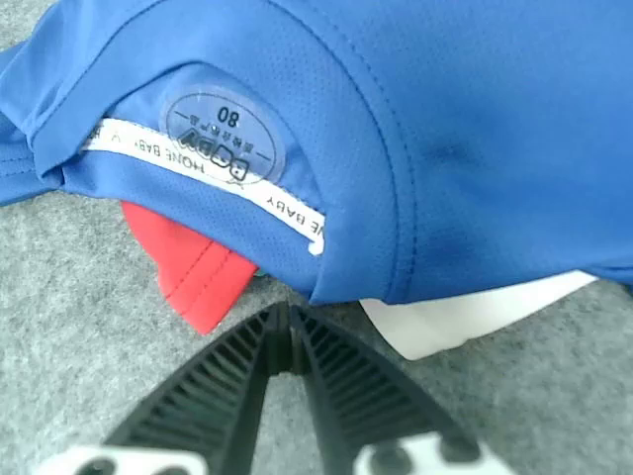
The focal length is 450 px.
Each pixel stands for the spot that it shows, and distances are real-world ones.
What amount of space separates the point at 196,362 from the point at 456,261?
0.226ft

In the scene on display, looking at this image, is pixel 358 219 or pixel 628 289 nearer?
pixel 358 219

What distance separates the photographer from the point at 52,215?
0.183m

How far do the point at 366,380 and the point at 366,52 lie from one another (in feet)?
0.234

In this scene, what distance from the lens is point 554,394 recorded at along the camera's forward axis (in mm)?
144

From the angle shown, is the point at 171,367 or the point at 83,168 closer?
the point at 83,168

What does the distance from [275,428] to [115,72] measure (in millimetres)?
118

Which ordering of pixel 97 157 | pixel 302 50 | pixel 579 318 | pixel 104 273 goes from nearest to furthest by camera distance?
pixel 302 50 → pixel 97 157 → pixel 579 318 → pixel 104 273

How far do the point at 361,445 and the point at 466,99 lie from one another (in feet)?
0.259

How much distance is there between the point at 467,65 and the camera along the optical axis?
0.102m

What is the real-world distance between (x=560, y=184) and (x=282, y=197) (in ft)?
0.234

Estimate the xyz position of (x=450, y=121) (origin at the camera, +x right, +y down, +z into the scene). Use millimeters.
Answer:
(32, -28, 107)

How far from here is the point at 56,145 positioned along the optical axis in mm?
132

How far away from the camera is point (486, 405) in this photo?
14.5 centimetres

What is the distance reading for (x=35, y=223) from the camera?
0.183 m

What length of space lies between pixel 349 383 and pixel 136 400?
0.314 ft

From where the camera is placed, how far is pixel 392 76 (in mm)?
101

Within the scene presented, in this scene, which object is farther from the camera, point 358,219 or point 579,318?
point 579,318

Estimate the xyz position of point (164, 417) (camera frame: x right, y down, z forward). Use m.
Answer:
(-0.029, 0.034, 0.086)

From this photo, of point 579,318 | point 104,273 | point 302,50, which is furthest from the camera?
point 104,273

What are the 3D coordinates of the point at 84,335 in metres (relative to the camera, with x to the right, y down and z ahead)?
(-0.086, 0.036, 0.166)

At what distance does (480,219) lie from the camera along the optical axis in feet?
0.370

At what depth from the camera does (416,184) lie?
0.108 m
